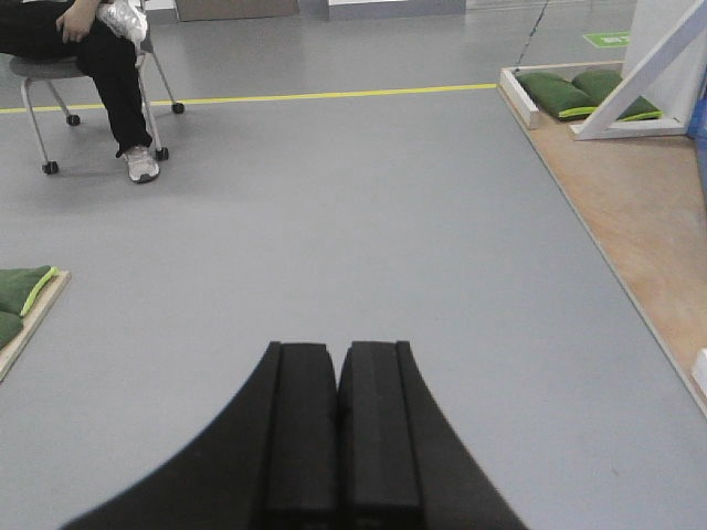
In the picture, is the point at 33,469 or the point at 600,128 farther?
the point at 600,128

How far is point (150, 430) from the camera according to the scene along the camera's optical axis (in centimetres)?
120.0

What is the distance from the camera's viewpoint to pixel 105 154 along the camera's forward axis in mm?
2385

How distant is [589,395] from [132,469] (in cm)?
97.2

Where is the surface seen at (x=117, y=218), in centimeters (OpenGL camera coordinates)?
(-78.7, 8.0, -194.3)

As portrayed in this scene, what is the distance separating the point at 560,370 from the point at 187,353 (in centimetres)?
89.5

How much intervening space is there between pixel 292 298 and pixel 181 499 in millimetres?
1443

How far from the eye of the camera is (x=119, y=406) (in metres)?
1.256

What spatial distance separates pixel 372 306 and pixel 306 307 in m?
0.180

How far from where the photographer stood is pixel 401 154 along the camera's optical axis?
2.187 meters

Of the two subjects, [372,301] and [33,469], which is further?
[372,301]

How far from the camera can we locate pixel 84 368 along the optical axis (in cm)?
136.4

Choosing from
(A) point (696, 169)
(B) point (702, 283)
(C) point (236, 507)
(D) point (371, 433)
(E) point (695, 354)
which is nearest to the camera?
(C) point (236, 507)

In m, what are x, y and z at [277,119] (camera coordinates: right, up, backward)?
(-0.293, 0.568, -2.567)

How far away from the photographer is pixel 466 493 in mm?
99

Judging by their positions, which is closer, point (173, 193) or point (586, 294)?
point (586, 294)

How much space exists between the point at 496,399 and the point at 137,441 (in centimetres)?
77.9

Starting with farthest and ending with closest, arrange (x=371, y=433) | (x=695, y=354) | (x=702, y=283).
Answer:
(x=702, y=283)
(x=695, y=354)
(x=371, y=433)

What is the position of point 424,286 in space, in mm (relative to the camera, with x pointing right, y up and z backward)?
(235, -128, -1523)

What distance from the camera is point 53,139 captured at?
2555 mm

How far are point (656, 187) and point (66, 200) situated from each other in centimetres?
209.2

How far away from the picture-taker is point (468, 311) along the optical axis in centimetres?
143.1

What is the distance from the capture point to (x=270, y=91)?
289.8 cm
